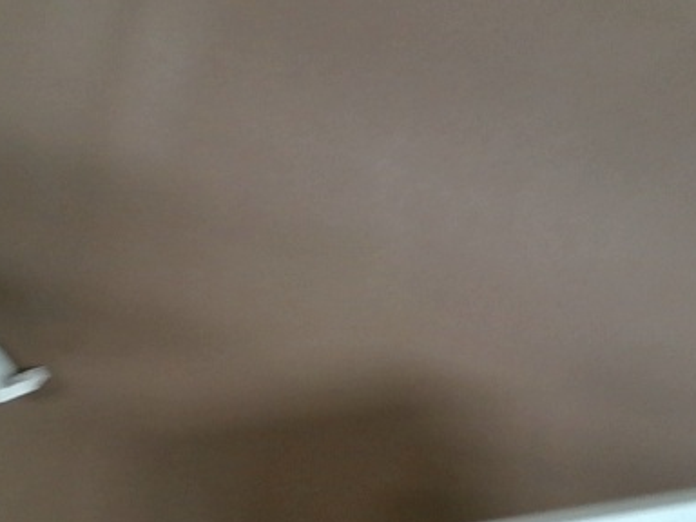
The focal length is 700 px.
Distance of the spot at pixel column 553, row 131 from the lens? Around 48.2 centimeters
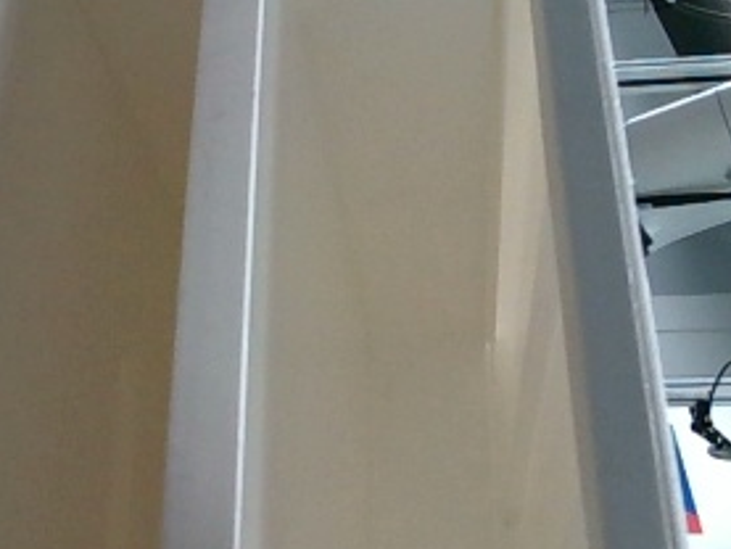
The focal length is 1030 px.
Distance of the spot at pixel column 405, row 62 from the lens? Around 28.0 centimeters
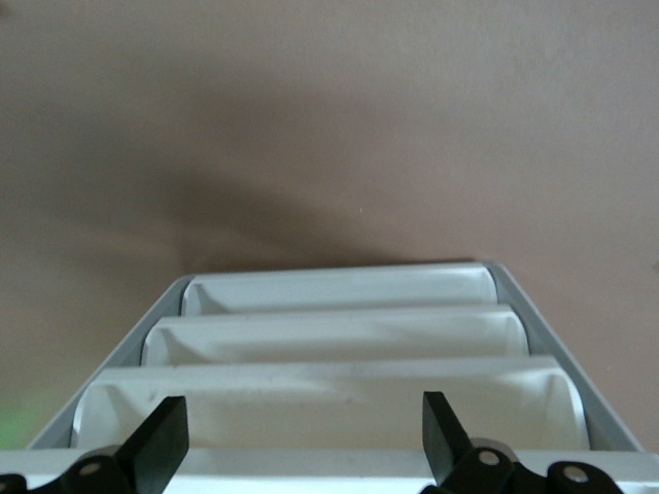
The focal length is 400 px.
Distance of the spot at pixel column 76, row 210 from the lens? Around 34.3 centimeters
